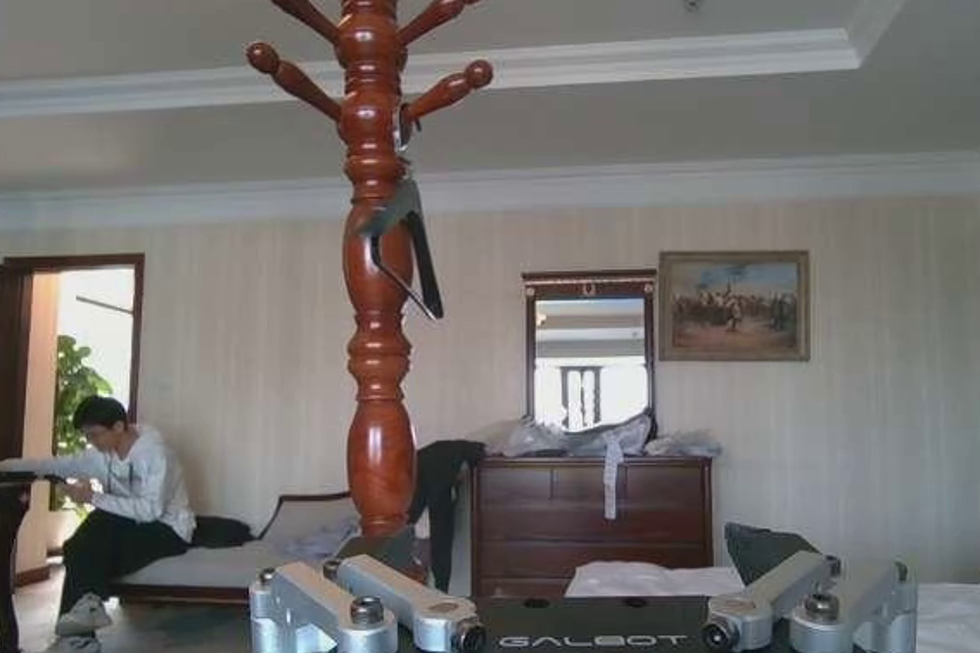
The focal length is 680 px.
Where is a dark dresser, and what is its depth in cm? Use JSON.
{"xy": [538, 507], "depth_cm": 332.8}
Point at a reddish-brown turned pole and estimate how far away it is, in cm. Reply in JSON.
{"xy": [372, 121], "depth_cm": 78.9}
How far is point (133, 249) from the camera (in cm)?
420.5
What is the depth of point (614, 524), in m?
3.273
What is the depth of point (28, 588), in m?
4.275
